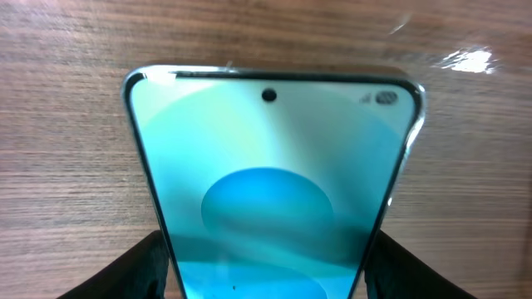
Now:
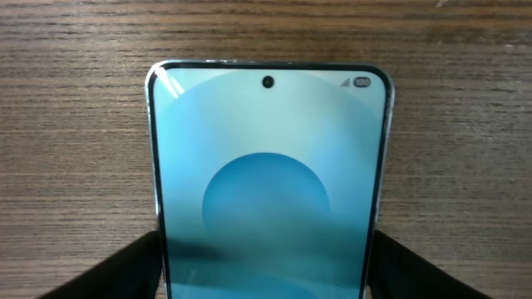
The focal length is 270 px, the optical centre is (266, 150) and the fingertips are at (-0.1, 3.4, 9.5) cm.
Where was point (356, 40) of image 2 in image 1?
[332, 53]
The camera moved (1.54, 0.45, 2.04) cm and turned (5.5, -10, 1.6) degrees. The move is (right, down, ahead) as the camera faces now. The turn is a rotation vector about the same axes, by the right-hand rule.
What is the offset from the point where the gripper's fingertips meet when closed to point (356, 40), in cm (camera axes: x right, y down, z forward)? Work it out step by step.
In image 1: (332, 53)
Lens distortion: small
Corrected for the turn = (332, 53) rotated by (-5.5, 10, -1.6) degrees = (379, 74)
Shift in y = 74 - 40 = 34 px
Pixels from centre = 74 - 150 = -76 px
Depth = (focal length * move down - pixels from centre * move ahead) / shift = (270 * 0.45 - (-76) * 2.04) / 34 = (121.5 - (-155.04)) / 34 = 276.54 / 34 = 8.1 cm
Right of the camera = (x - centre x) * depth / focal length = (356 - 266) * 8.1 / 270 = 2.7 cm
Down from the camera = (y - centre y) * depth / focal length = (40 - 150) * 8.1 / 270 = -3.3 cm
Offset = (right, down, depth) - fingertips = (2.7, -3.3, 8.1) - (-0.1, 3.4, 9.5) = (2.8, -6.7, -1.4) cm
Would closing now pinch that exact spot? no
